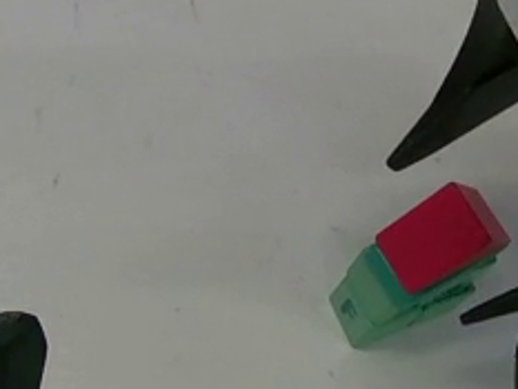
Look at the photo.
length the red block located at (450, 232) please
Answer: 1.8 inches
Not the length, the width: how wide is the red block located at (450, 232)?
Answer: 1.3 inches
camera to the red block located at (450, 232) distance pls
Answer: 14.0 inches
The red block located at (450, 232) is how far from the small light green notched block located at (376, 310)?
Answer: 2.2 inches
Estimate how far from the lens the small light green notched block located at (376, 310) is.
Answer: 15.5 inches
